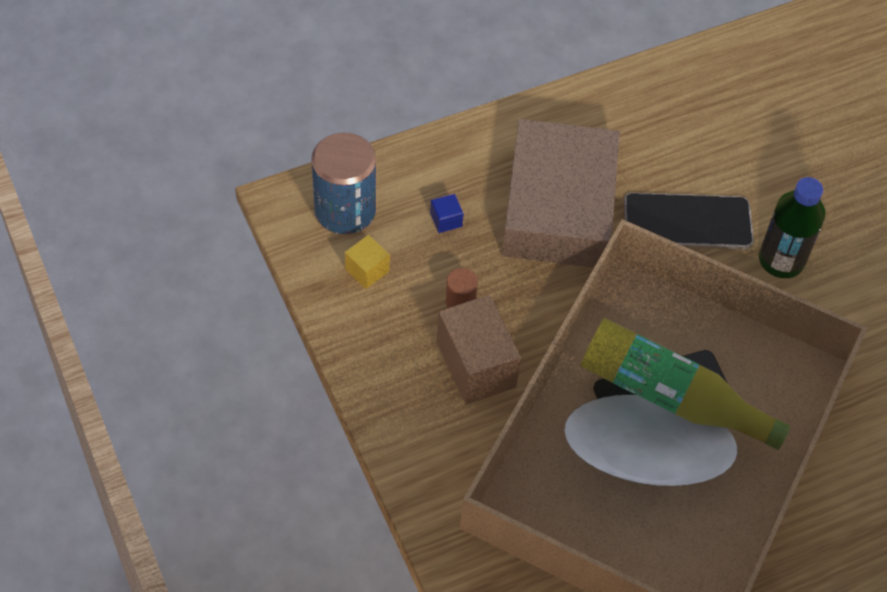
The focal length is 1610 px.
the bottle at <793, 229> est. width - 0.05 meters.
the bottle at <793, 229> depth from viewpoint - 1.83 meters.
